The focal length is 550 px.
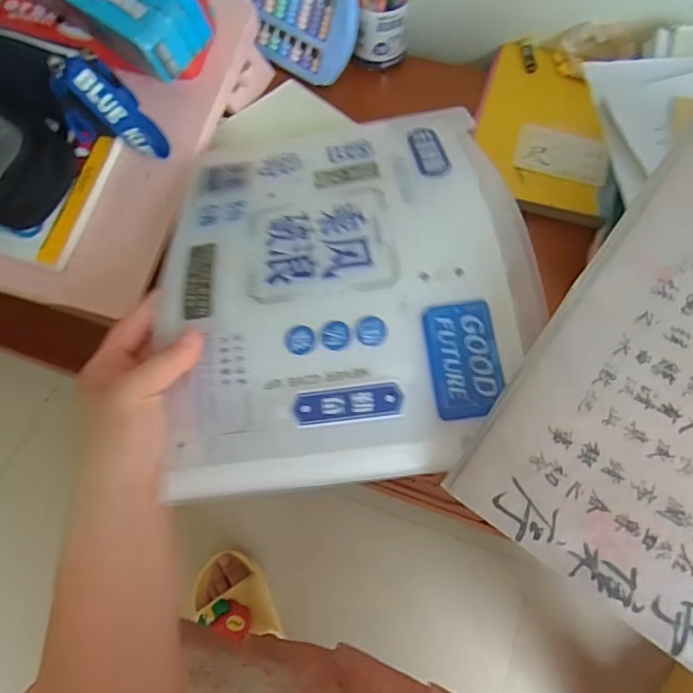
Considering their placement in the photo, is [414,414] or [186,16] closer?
[414,414]

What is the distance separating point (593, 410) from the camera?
0.952 feet

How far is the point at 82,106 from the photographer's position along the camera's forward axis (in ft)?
1.409

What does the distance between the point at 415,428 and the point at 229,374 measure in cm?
11.6

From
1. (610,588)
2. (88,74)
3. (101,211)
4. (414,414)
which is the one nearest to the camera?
(610,588)

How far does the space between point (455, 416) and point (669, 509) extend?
11.6cm

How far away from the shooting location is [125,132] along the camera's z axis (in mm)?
455

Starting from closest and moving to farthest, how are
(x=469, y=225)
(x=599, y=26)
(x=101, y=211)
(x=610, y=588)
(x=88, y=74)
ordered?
(x=610, y=588) < (x=469, y=225) < (x=88, y=74) < (x=101, y=211) < (x=599, y=26)

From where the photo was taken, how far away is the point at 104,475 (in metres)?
0.287

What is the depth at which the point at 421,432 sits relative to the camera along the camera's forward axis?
0.323 meters

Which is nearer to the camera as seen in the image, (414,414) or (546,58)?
(414,414)

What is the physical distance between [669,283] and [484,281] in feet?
0.328

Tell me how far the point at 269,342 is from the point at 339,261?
0.071m

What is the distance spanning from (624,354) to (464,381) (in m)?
0.087

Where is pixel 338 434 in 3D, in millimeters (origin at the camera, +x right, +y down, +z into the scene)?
(-5, 52, 321)

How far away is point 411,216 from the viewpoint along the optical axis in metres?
0.373

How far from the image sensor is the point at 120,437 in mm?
293

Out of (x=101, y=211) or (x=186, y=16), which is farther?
(x=101, y=211)

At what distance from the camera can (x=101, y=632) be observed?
26.7 centimetres

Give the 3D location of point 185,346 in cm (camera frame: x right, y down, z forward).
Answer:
(-9.8, 0.0, 33.2)

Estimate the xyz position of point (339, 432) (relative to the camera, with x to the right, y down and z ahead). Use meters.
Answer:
(-0.005, 0.051, 0.321)

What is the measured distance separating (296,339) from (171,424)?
0.089m

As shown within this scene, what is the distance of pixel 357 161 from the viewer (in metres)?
0.431
